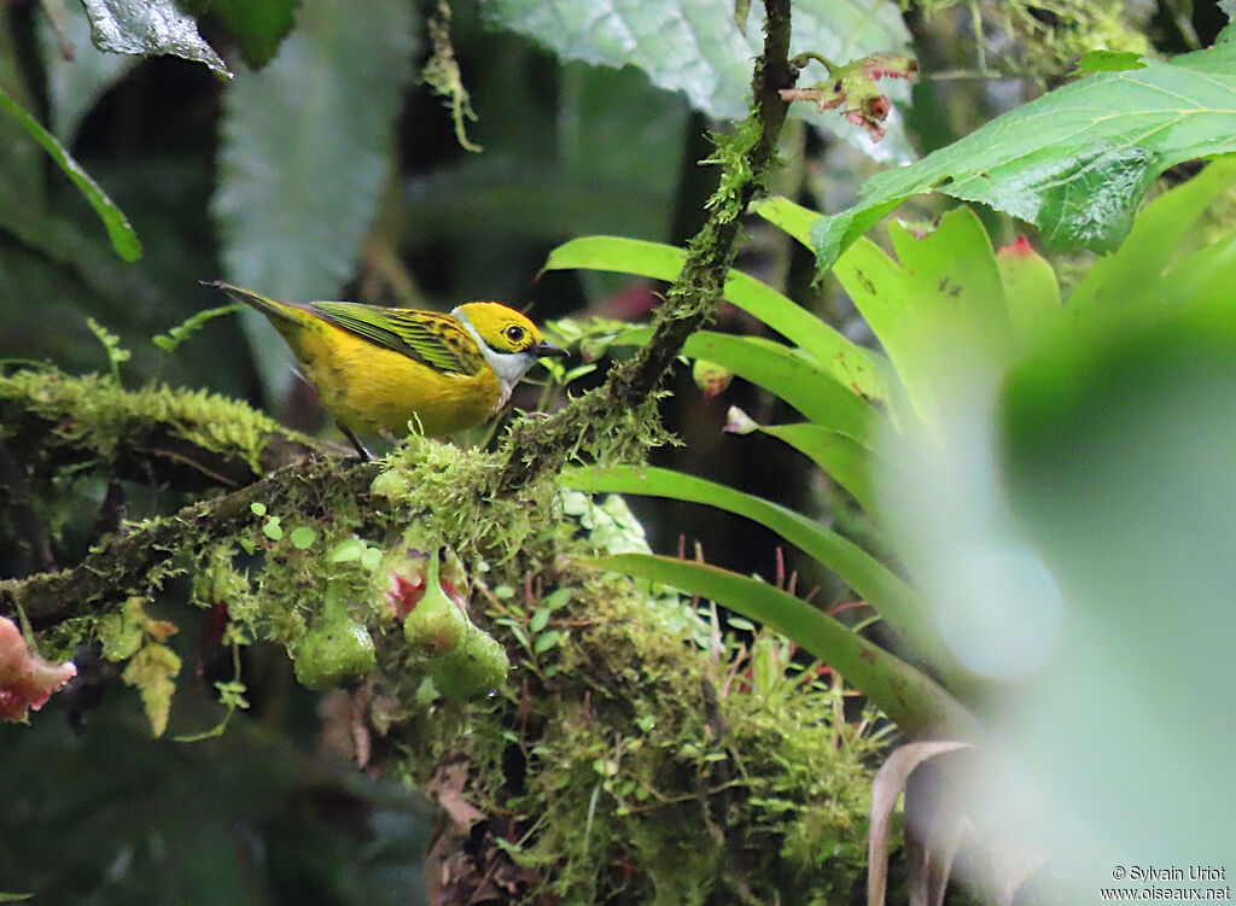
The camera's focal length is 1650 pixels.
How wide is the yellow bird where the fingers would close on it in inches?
1.9 inches

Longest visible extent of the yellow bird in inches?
5.5 inches

